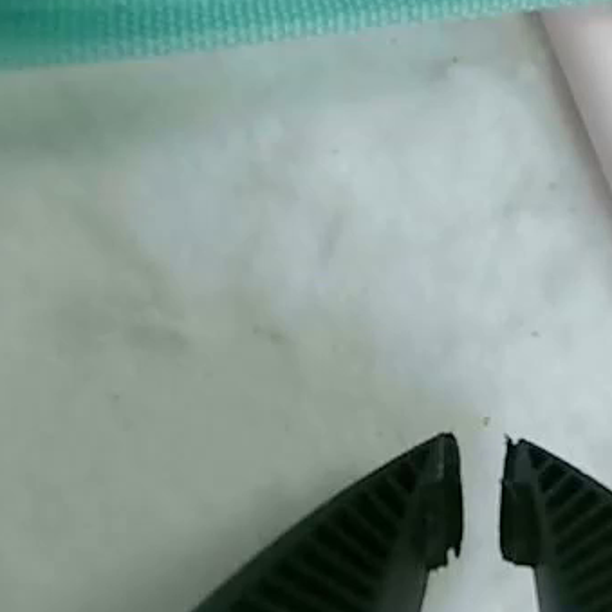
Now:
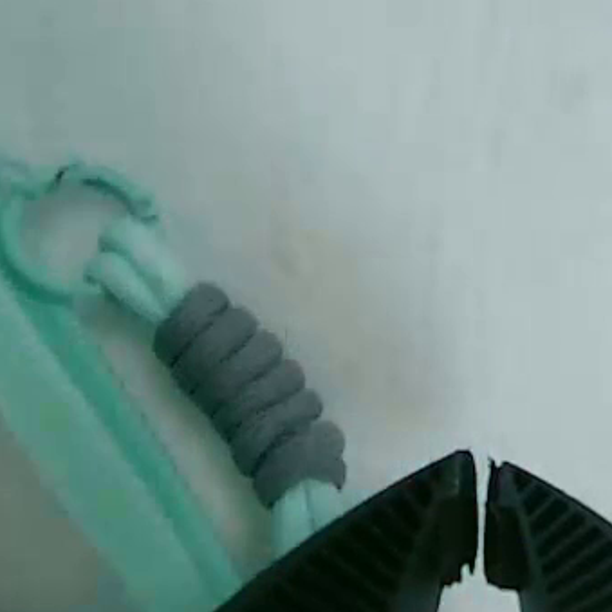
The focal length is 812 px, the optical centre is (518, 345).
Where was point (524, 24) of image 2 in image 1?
out of view
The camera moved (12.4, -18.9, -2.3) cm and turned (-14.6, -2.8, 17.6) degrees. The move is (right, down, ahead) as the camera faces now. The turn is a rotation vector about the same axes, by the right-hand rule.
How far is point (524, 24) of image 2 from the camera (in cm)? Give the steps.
Same point in image 1: out of view, so can't triangulate
Depth ~ 17.0 cm
